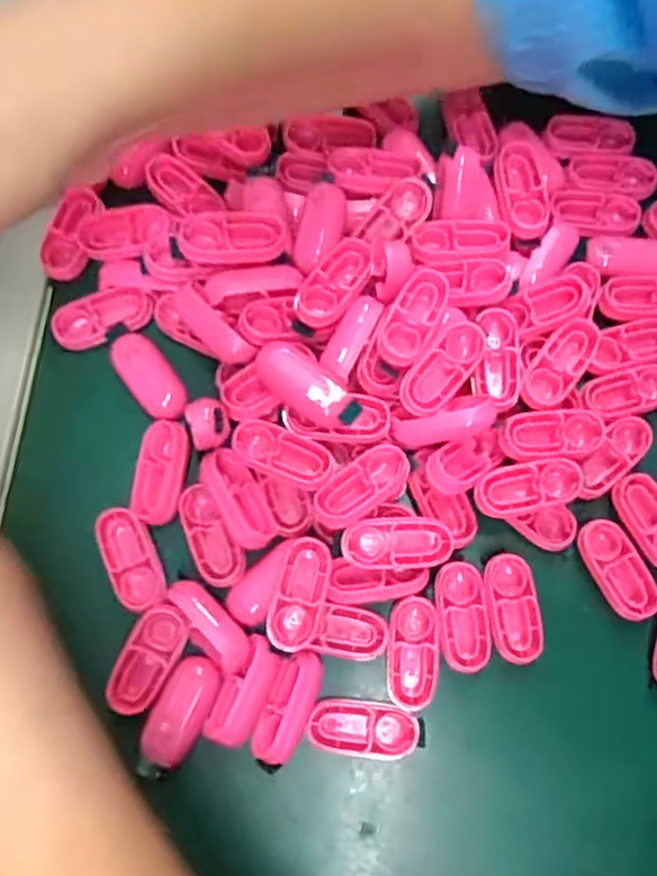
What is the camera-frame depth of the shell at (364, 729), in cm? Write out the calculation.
Edge pixels: (307, 725), (422, 735)
Real span across the view ≈ 3.5 cm
Apparent span = √((422 - 307)² + (735 - 725)²) = 115 px
Focal length ≈ 740 px
Distance = focal length · real span / apparent span = 740 · 3.5 / 115 = 22.5 cm
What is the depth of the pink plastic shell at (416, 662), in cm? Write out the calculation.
Edge pixels: (415, 595), (415, 713)
Real span across the view ≈ 3.8 cm
Apparent span = 713 - 595 = 118 px
Distance = focal length · real span / apparent span = 740 · 3.8 / 118 = 23.8 cm
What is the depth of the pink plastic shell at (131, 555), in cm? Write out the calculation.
Edge pixels: (110, 509), (146, 610)
Real span across the view ≈ 3.5 cm
Apparent span = √((146 - 110)² + (610 - 509)²) = 107 px
Distance = focal length · real span / apparent span = 740 · 3.5 / 107 = 24.2 cm
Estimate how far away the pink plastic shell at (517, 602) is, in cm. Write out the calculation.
Edge pixels: (504, 552), (523, 665)
Real span across the view ≈ 3.7 cm
Apparent span = √((523 - 504)² + (665 - 552)²) = 115 px
Distance = focal length · real span / apparent span = 740 · 3.7 / 115 = 23.8 cm
